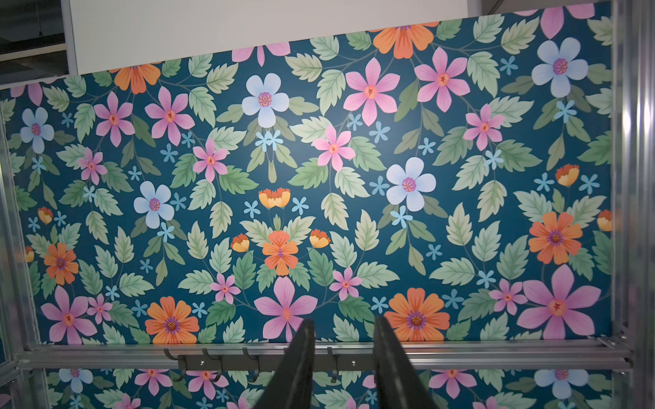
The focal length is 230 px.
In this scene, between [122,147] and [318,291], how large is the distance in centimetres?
47.6

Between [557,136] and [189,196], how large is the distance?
2.167 feet

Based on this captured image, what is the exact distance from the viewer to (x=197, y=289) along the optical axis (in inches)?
18.50

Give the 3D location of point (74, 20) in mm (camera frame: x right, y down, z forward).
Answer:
(-638, -402, 554)

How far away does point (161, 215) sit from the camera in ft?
1.52

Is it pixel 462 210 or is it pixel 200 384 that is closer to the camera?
pixel 462 210

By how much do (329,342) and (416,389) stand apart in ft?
1.46

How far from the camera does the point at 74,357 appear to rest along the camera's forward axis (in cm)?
48.7

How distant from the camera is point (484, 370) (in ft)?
1.36

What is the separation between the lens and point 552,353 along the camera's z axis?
0.39 metres

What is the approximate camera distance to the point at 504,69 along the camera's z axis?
371 mm

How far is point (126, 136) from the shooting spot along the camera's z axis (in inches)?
17.98

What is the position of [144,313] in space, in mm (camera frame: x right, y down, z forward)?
(-413, 226, 487)

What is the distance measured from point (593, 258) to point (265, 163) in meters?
0.59

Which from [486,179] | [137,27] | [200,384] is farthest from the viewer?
[137,27]

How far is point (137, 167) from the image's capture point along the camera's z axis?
1.509ft

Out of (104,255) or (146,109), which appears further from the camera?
(104,255)

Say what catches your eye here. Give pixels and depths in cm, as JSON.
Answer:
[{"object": "hook rail", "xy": [248, 361], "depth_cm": 43.8}]
